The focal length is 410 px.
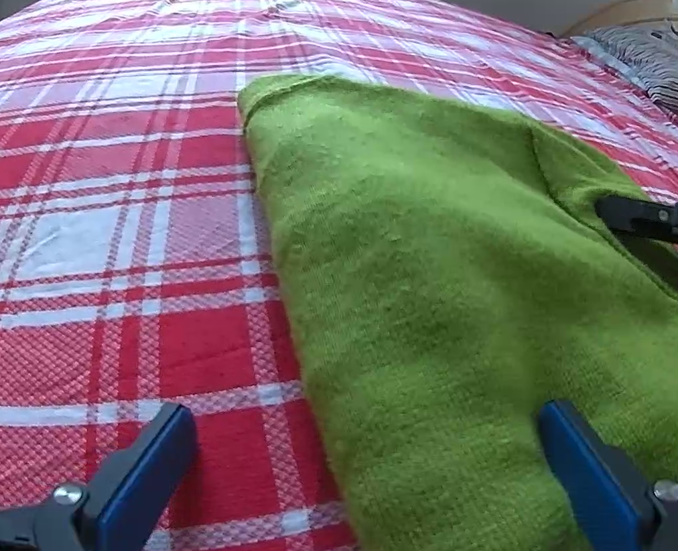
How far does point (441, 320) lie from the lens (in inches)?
4.11

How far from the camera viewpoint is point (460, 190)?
15.0 cm

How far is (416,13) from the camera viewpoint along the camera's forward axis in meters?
0.724

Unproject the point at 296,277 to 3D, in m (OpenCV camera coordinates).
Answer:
(-0.013, 0.001, 0.126)

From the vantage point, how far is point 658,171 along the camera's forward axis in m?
0.372

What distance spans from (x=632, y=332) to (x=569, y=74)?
30.20 inches

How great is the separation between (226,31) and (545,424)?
46.2cm

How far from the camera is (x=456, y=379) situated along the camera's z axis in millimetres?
96

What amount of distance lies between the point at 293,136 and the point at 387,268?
0.268ft

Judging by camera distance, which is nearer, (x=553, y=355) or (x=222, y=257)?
(x=553, y=355)

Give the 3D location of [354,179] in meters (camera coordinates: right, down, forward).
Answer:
(0.005, -0.032, 0.135)

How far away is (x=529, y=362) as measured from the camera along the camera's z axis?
0.348 ft

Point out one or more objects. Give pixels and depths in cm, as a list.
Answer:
- red plaid bed [59,234]: 15.4 cm

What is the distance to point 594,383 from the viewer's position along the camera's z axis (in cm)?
10.4

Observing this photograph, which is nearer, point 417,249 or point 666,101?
point 417,249

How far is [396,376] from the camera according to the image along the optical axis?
0.099 m

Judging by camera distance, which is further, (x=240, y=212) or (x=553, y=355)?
(x=240, y=212)

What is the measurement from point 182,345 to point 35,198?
12.6 cm
